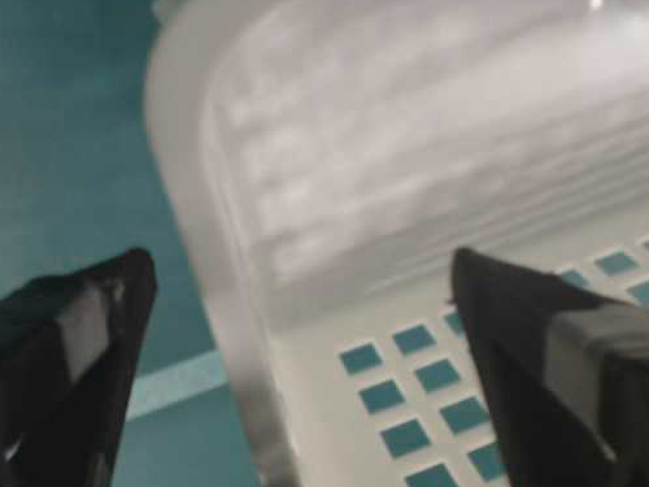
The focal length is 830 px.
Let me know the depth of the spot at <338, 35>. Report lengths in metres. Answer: 0.206
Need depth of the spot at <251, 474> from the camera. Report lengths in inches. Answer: 10.5
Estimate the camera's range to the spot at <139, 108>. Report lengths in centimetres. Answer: 20.7
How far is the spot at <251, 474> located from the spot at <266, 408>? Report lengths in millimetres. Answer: 166
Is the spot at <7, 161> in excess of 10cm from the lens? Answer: yes
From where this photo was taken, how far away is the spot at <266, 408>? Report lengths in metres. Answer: 0.111
